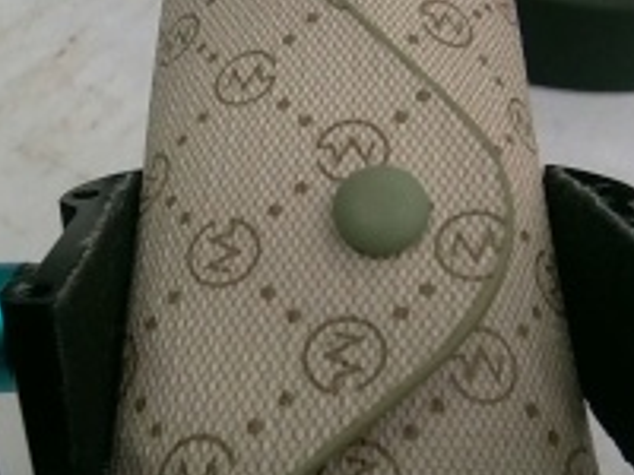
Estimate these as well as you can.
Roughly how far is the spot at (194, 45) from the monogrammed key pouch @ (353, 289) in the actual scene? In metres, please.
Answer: 0.047 metres
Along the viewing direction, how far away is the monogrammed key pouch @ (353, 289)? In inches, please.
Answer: 3.2 inches, roughly.
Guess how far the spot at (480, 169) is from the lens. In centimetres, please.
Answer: About 9.1 centimetres.
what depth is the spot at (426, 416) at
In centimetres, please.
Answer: The camera is 7.8 centimetres from the spot at (426, 416).
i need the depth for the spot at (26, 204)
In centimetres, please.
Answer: The depth is 18.2 centimetres.
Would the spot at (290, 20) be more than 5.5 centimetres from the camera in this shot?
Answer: yes
